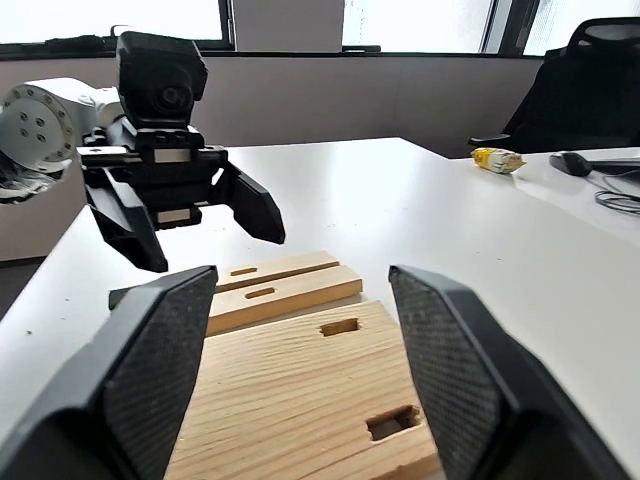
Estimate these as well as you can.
Depth-wise, of point (357,255) and point (156,187), the nearer is point (156,187).
By my estimate, point (246,281) is 28.4 cm from the camera.
As the crow flies, point (377,393) to point (246,281) is 15.3 cm.
Comparing how far point (377,393) and point (205,192) are from the camera, the nearer is point (377,393).
The range from the camera to point (373,362) is 20.9 cm.
The real-world distance between point (178,322) and point (205,192) is approximately 18.3 cm.
Measured from the camera, point (178,322) is 7.7 cm away.
